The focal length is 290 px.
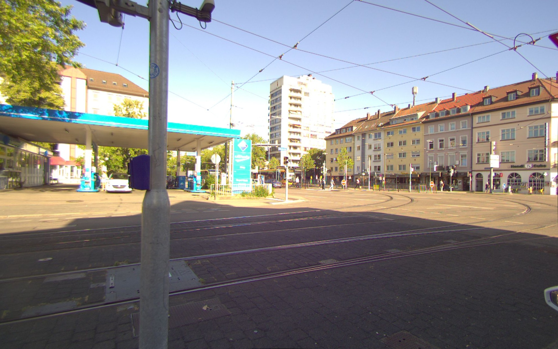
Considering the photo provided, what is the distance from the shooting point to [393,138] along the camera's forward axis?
229ft

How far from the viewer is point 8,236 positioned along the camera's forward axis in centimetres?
612

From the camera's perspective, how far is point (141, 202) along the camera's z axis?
1480cm

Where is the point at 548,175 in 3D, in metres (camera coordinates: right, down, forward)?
(41.98, -0.12, 44.88)

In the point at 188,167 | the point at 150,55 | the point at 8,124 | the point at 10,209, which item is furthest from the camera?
the point at 188,167

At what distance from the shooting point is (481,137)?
5341 centimetres

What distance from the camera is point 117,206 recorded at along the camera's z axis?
13264 mm

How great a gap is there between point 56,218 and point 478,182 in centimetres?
6547

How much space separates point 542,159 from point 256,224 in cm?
5666

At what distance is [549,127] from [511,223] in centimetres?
5059

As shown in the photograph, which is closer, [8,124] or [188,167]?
[8,124]

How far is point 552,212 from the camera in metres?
12.2

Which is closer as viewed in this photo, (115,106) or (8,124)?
(8,124)

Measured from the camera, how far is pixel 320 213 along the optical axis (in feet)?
35.1

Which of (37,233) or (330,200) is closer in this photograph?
(37,233)

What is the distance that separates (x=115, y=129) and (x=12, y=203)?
34.5 ft

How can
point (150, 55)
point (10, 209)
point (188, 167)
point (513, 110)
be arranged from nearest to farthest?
point (150, 55) → point (10, 209) → point (188, 167) → point (513, 110)

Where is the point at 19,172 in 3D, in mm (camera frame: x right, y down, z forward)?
(-23609, -360, 25809)

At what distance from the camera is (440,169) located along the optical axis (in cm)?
5870

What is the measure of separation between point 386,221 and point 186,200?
36.3 ft

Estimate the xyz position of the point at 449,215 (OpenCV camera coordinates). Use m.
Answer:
(6.40, 1.42, 10.88)

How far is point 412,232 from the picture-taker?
7306mm

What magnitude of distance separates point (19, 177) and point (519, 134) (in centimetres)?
6799
